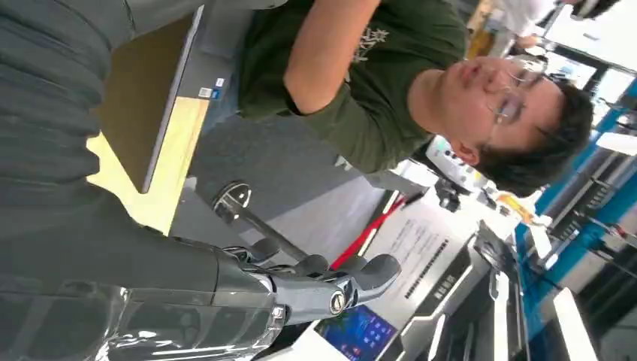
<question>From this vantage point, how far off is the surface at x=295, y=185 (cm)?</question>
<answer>The surface at x=295, y=185 sits about 321 centimeters away.</answer>
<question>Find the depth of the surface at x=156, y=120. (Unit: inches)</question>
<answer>9 inches.</answer>
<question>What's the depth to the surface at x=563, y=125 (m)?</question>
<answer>Around 0.47 meters.</answer>
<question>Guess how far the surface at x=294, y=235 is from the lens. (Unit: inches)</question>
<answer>Roughly 154 inches from the viewpoint.</answer>
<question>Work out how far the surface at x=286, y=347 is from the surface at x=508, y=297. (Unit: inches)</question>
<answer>My estimate is 162 inches.</answer>
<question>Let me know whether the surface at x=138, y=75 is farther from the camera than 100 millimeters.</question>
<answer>Yes.</answer>
